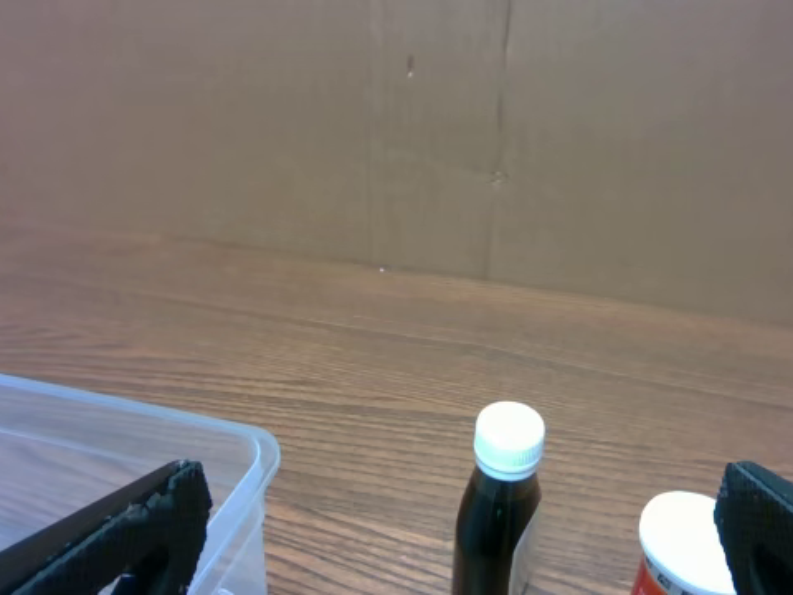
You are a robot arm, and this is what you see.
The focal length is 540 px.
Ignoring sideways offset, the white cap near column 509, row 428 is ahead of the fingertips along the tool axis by seven centimetres.
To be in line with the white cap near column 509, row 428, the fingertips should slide two centimetres to the right.
